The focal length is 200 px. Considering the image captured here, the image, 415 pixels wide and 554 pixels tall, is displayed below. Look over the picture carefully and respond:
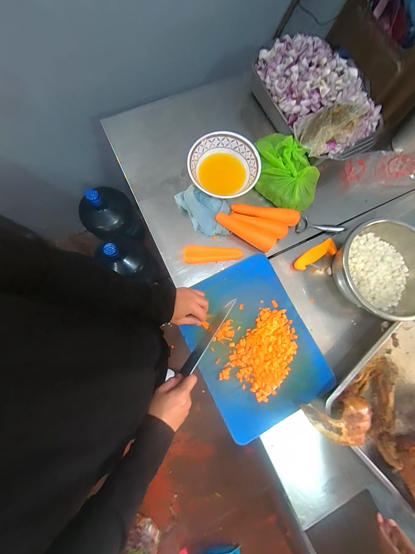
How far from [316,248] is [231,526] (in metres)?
1.624

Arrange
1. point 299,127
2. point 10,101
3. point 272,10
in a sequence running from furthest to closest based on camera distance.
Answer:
point 272,10
point 10,101
point 299,127

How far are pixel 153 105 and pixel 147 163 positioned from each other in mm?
194

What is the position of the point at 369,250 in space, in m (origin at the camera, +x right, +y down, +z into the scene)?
(0.445, -0.074, 0.557)

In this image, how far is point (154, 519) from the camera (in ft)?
3.780

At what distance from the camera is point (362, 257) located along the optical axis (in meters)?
0.544

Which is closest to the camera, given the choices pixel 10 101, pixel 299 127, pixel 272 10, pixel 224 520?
pixel 299 127

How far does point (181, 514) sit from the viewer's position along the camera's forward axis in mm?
1162

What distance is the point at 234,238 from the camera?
1.941ft

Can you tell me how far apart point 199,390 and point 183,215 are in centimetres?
109.6

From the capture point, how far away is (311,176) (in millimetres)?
572

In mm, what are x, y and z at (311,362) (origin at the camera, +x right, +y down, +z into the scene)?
(268, 220, 523)

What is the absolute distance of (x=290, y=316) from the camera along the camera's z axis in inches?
21.27

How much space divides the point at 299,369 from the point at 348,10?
1019 millimetres

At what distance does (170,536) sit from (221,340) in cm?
146.3

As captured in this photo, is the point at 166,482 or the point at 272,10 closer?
the point at 272,10

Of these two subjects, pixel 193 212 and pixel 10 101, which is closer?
pixel 193 212

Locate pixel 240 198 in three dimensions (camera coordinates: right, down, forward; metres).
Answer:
(0.104, -0.248, 0.644)

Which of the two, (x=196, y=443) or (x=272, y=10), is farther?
(x=196, y=443)

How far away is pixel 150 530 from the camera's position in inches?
44.45

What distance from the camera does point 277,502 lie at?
114.6cm

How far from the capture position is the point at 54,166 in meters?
0.929

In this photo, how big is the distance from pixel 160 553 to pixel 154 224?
176.4cm
